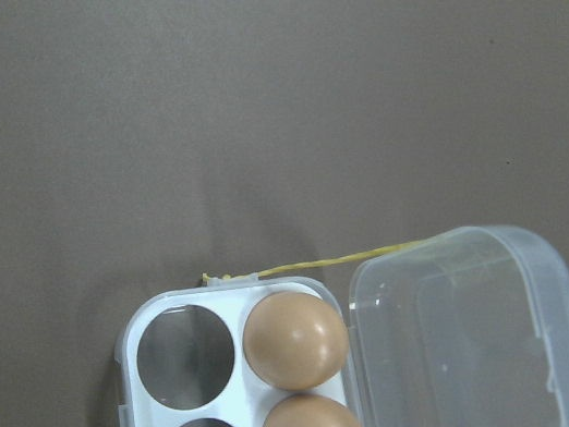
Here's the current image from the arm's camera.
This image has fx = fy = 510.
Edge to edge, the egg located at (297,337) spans 4.4 cm.
